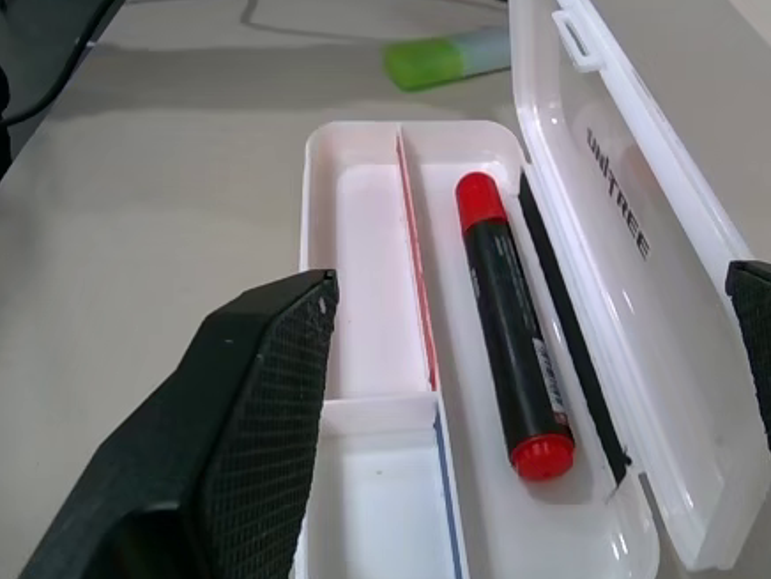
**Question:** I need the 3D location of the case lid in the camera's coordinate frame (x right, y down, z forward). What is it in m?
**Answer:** (0.043, -0.002, 0.177)

